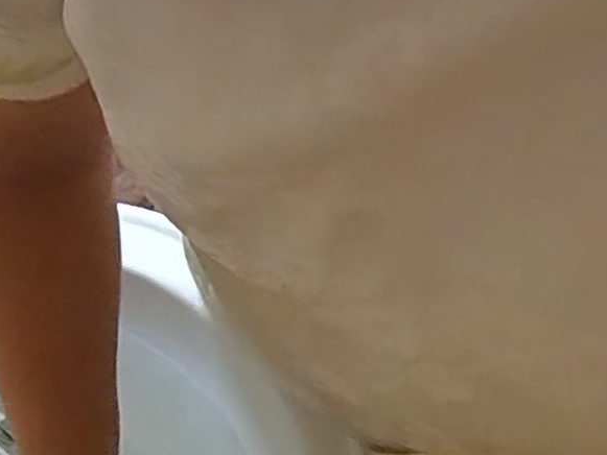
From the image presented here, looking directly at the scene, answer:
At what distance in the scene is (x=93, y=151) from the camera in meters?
0.343

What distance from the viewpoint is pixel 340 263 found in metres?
0.228

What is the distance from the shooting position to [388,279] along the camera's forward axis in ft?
0.731

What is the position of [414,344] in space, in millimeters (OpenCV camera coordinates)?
(35, 39, 238)

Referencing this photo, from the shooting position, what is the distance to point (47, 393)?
0.331 m

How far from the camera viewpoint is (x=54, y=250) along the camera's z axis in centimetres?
33.3

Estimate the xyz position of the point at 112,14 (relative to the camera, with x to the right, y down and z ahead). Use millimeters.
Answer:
(-51, -54, 198)

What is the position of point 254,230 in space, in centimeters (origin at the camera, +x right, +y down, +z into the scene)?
(-1.6, 0.2, 23.4)

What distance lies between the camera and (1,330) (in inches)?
12.57

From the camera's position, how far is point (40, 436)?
1.075 ft

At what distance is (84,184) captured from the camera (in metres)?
0.342

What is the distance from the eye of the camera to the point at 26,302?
0.324 metres
